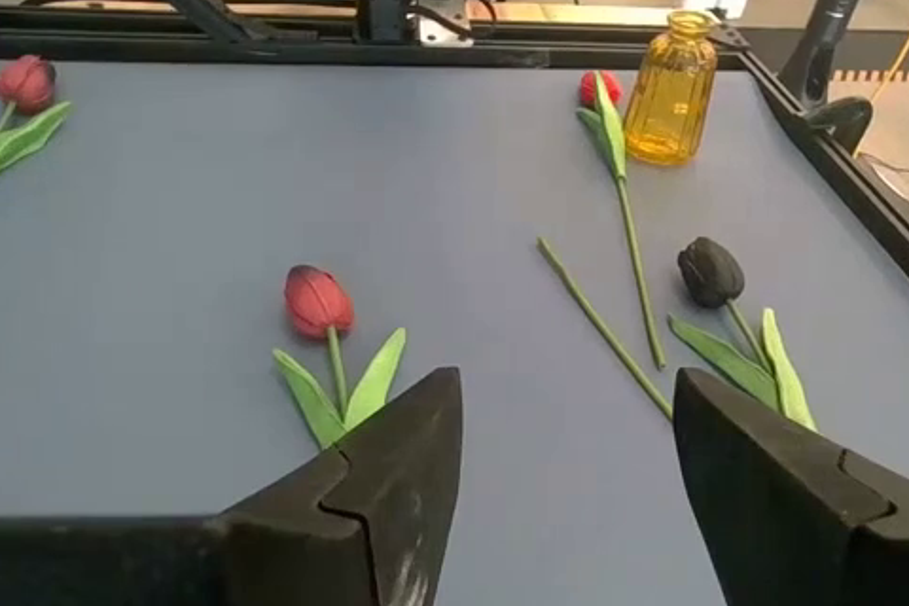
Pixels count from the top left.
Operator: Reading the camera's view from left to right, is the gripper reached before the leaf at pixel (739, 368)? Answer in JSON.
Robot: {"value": "yes"}
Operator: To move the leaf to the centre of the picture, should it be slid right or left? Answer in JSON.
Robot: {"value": "left"}
